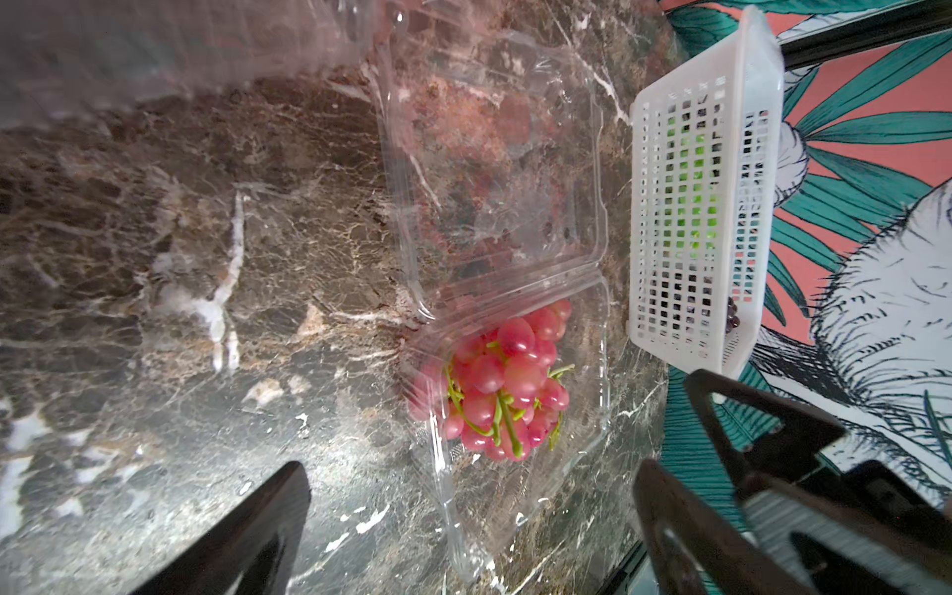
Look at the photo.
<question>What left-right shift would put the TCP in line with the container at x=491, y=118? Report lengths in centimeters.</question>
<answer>1.7 centimeters to the right</answer>
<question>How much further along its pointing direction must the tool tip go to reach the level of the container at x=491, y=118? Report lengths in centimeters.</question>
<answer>Approximately 19.6 centimeters</answer>
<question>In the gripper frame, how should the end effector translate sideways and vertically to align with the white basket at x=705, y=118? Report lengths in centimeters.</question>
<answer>21.9 centimeters to the right; 8.0 centimeters up</answer>
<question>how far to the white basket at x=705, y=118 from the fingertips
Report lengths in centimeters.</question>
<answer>Approximately 36.2 centimeters</answer>
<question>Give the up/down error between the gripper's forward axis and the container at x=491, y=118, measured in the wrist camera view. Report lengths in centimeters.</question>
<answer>8.2 centimeters up</answer>
